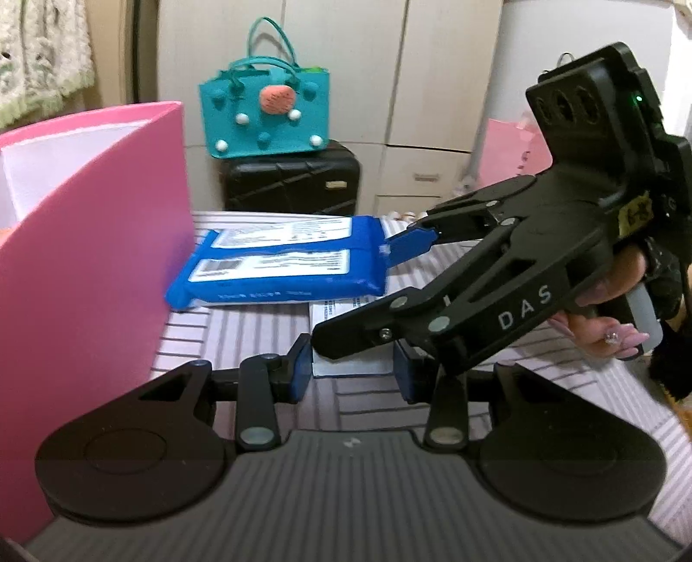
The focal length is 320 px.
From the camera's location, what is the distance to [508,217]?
0.420ft

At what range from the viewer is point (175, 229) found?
173mm

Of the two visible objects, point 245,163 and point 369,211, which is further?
point 369,211

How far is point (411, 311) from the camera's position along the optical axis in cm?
11.0

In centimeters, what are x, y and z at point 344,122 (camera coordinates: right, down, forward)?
(-1.4, -42.7, 88.5)

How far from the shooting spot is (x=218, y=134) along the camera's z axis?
2.117ft

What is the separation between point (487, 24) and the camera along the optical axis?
0.747m

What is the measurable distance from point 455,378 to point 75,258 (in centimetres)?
12.6

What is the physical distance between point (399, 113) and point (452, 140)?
226 millimetres

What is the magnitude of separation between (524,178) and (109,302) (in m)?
0.210

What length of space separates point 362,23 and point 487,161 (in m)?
0.538

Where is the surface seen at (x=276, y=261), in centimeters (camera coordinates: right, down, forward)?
(-3.9, -0.3, 17.1)

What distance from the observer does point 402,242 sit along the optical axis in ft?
0.640

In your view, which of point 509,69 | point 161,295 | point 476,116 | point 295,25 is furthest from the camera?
point 476,116

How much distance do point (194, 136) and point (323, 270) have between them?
84.1 centimetres

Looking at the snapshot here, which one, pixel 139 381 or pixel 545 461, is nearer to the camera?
pixel 545 461

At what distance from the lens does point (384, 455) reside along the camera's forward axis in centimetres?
5.1

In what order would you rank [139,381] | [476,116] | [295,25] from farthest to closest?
[476,116] → [295,25] → [139,381]

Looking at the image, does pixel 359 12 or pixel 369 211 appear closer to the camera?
pixel 359 12

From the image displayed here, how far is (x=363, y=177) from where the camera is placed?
1022 mm

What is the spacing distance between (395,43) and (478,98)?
35.2cm

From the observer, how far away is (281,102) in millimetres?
614

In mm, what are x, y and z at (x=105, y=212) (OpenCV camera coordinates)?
(-91, -20, 94)
